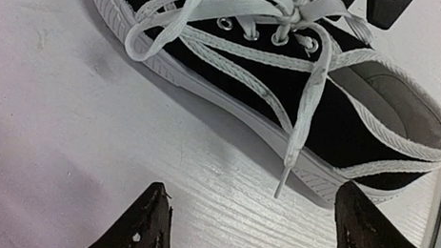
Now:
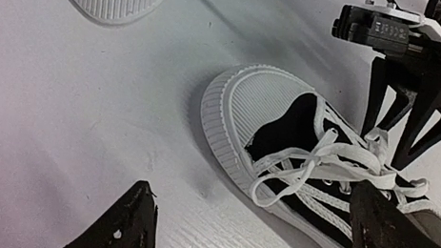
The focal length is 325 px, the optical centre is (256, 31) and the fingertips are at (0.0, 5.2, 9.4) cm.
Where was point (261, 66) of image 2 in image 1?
out of view
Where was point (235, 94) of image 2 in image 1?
out of view
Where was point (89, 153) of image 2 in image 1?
out of view
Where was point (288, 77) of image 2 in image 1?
out of view
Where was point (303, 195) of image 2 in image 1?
[192, 42]
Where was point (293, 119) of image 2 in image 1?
out of view
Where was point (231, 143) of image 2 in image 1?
out of view
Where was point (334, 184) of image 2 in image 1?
[235, 29]
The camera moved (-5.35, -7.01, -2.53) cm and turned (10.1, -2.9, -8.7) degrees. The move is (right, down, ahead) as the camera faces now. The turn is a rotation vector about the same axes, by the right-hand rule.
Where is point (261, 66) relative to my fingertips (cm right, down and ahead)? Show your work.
Same point in image 1: out of view, so can't triangulate
Depth ≈ 23.3 cm
Right of the camera = (x - centre x) * depth / focal length = (261 - 256) * 23.3 / 325 = 0.4 cm
Down from the camera = (y - centre y) * depth / focal length = (66 - 31) * 23.3 / 325 = 2.5 cm
From the fingertips = (right, down, depth) - fingertips = (0.4, 2.5, 23.3) - (0.0, 5.2, 9.4) = (0.4, -2.7, 13.9) cm
Would the fingertips close on that exact spot? no
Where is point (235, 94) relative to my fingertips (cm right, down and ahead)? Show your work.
Same point in image 1: out of view, so can't triangulate
Depth ≈ 20.8 cm
Right of the camera = (x - centre x) * depth / focal length = (235 - 256) * 20.8 / 325 = -1.3 cm
Down from the camera = (y - centre y) * depth / focal length = (94 - 31) * 20.8 / 325 = 4.0 cm
From the fingertips = (right, down, depth) - fingertips = (-1.3, 4.0, 20.8) - (0.0, 5.2, 9.4) = (-1.3, -1.2, 11.4) cm
Would the fingertips close on that exact spot? no
